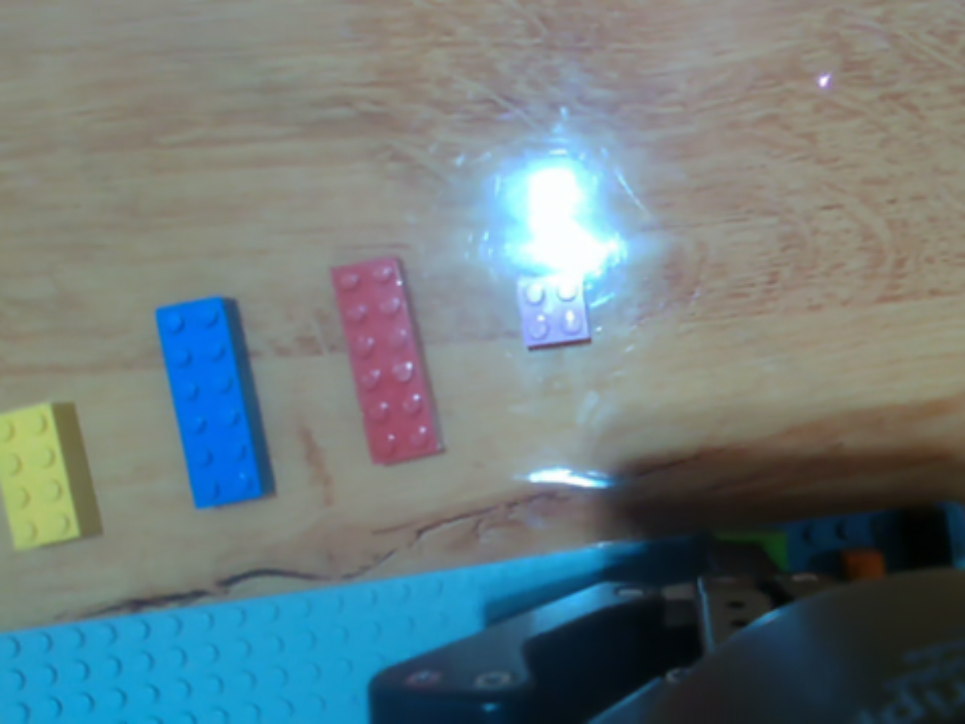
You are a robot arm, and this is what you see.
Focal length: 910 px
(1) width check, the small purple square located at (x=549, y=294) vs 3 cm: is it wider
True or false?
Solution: False.
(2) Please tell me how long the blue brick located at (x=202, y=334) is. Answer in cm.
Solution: Roughly 4.8 cm.
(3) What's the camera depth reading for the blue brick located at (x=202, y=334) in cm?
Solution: Roughly 21.6 cm.
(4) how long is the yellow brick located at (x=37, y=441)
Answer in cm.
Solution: Roughly 3.2 cm.
